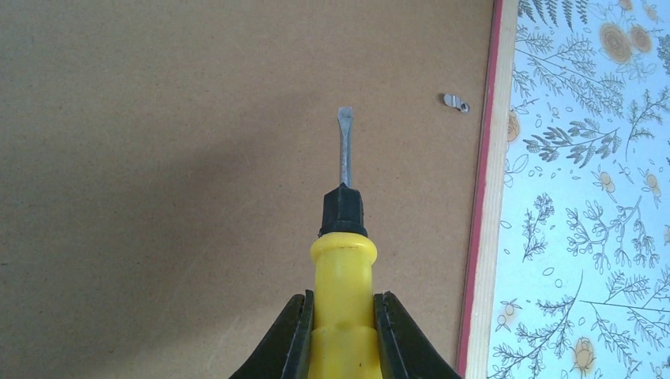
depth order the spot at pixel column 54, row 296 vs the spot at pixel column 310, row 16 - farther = the spot at pixel column 310, row 16
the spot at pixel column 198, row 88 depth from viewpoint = 174 mm
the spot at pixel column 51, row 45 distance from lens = 156 mm
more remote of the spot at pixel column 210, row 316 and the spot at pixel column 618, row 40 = the spot at pixel column 618, row 40
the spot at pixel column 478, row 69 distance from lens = 245 mm
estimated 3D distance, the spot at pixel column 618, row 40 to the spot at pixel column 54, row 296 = 451 mm
